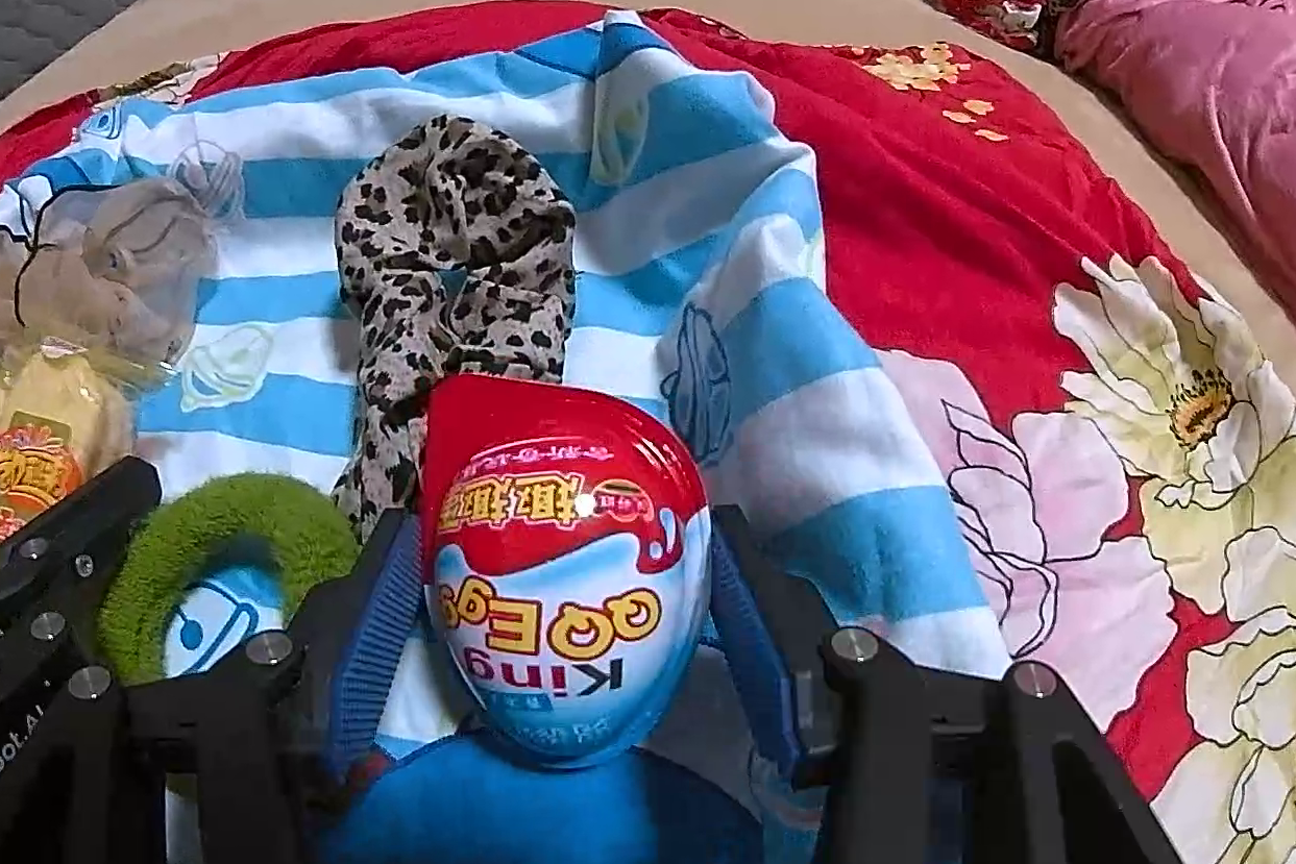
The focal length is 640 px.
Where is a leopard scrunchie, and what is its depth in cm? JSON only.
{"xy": [459, 265], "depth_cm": 16.3}
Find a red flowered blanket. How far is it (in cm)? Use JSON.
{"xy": [938, 171], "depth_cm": 19.4}
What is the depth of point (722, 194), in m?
0.16
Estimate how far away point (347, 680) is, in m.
0.07
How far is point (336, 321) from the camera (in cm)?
18.9
